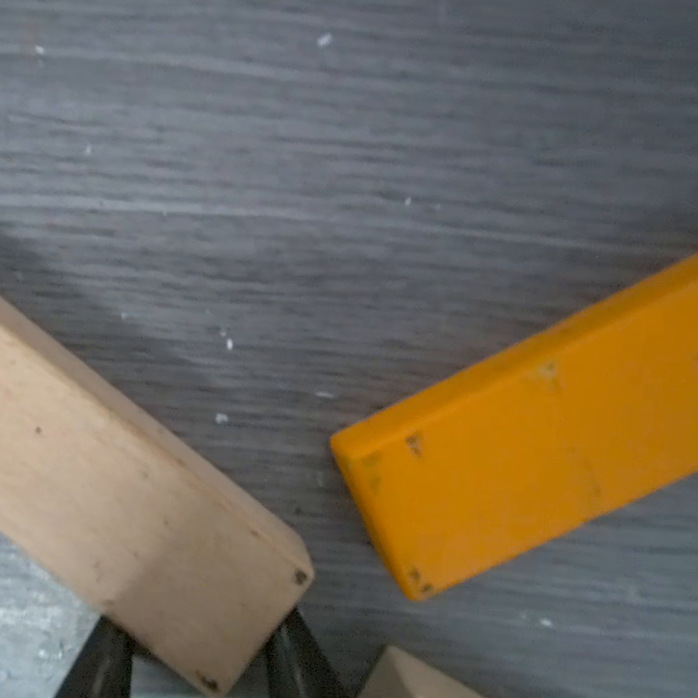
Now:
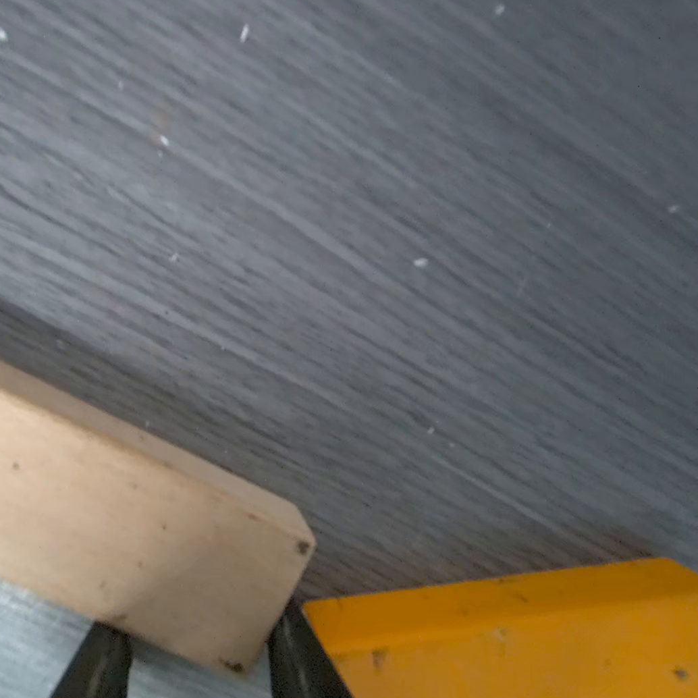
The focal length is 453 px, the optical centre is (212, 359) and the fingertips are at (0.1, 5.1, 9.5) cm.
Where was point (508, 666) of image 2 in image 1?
[572, 403]
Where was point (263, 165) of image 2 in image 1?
[135, 26]
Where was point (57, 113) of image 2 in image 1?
out of view
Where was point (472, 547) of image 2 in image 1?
[509, 305]
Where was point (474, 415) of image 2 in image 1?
[448, 165]
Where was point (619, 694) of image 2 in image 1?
out of view
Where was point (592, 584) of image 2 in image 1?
[660, 283]
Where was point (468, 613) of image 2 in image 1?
[509, 366]
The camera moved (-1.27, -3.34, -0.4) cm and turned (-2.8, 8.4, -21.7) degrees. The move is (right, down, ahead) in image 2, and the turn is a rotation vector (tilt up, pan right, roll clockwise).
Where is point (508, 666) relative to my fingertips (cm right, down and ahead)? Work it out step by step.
Match in image 1: (572, 403)
Lens distortion: small, but non-square pixels can throw off triangulation
Depth ~ 9.0 cm
Right of the camera ~ 5.9 cm
Down from the camera ~ 5.7 cm
Offset = (right, down, depth) - fingertips = (5.9, 5.7, 9.0) - (0.1, 5.1, 9.5) = (5.8, 0.6, -0.5) cm
Would closing now pinch that exact spot? no
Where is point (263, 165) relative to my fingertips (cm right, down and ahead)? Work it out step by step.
Match in image 1: (135, 26)
Lens distortion: small
With the camera's turn undone = (135, 26) rotated by (2.8, -8.4, 21.7) degrees = (204, -33)
Parallax in y = -33 - 165 = -198 px
Pixels from centre = -33 - 359 = -392 px
Depth = (focal length * move down - pixels from centre * move ahead) / parallax = (453 * (-3.34) - (-392) * (-0.4)) / (-198) = (-1513.02 - 156.8) / (-198) = -1669.82 / (-198) = 8.4 cm
Right of the camera ~ 1.0 cm
Down from the camera ~ -3.4 cm
Offset = (right, down, depth) - fingertips = (1.0, -3.4, 8.4) - (0.1, 5.1, 9.5) = (0.9, -8.5, -1.1) cm
Would closing now pinch that exact spot? no
